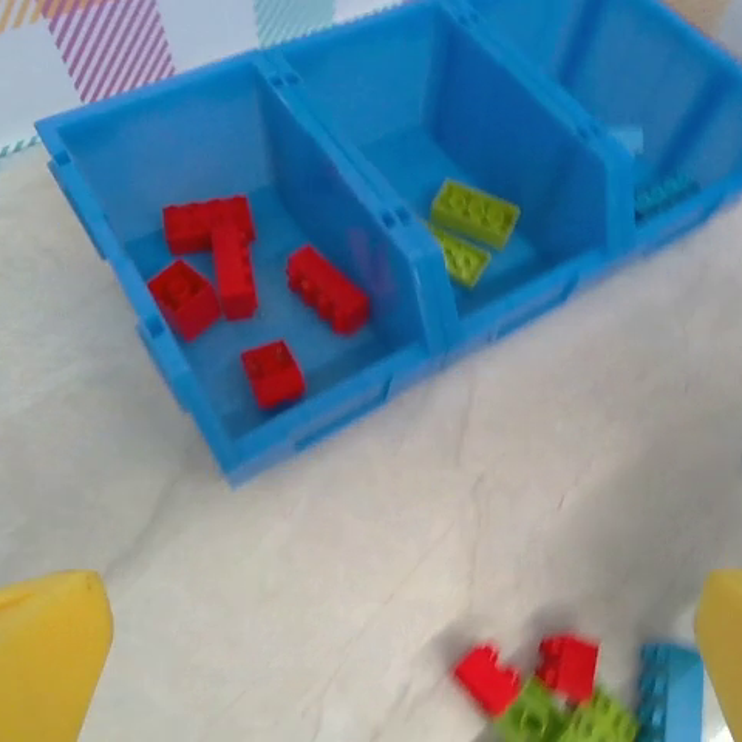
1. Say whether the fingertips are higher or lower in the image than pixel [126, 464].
lower
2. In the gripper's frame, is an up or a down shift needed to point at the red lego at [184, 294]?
down
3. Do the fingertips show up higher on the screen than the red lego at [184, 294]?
no
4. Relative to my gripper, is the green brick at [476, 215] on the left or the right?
right
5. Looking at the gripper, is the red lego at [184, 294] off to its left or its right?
left
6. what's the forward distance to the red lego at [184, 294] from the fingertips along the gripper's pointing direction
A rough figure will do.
31 centimetres
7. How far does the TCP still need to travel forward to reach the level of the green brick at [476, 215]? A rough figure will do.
41 centimetres
